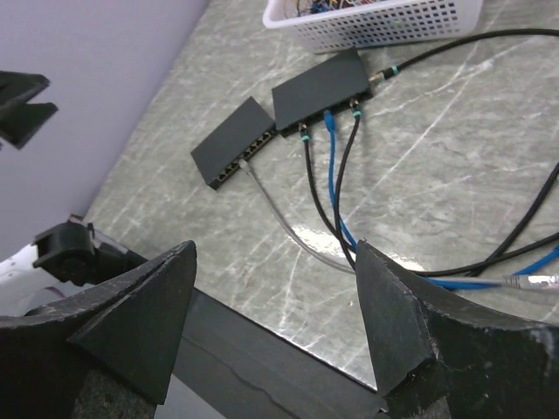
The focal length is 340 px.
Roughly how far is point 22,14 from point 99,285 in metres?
0.862

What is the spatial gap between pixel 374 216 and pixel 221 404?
0.312 metres

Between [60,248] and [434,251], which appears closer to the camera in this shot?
[434,251]

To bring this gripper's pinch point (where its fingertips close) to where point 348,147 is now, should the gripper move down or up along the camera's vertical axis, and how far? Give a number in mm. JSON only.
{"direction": "up", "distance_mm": 99}

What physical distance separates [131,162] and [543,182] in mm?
774

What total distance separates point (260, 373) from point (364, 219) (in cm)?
23.6

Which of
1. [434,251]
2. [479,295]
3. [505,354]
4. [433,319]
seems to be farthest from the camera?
[434,251]

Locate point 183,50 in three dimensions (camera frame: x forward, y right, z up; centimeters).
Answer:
(89.8, -26.9, 41.5)

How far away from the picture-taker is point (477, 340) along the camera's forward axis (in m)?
0.052

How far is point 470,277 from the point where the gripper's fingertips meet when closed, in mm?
296

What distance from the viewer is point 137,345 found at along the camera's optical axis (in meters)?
0.092

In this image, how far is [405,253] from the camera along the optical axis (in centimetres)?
40.6

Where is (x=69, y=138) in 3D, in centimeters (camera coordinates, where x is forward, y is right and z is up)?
(79.3, -50.5, 16.2)

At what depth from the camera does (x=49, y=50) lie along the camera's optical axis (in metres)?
0.728

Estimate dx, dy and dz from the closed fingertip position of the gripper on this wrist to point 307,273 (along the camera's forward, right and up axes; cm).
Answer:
(30.9, 3.3, -6.9)

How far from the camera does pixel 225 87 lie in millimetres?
730

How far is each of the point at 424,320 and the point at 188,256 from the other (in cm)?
9.4

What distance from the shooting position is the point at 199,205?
24.39 inches

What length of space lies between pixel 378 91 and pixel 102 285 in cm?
51.3

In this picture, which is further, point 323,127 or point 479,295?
point 323,127

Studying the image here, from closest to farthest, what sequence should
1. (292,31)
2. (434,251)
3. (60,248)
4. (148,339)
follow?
(148,339), (434,251), (60,248), (292,31)

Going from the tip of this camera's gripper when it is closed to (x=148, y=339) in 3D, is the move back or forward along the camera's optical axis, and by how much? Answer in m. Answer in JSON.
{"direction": "back", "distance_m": 0.050}

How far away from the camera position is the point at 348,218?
0.461 metres

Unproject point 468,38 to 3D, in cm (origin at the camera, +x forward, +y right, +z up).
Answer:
(47.7, 25.6, 23.7)

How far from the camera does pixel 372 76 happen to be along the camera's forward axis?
542 mm

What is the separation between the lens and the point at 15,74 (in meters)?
0.408

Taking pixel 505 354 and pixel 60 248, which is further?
pixel 60 248
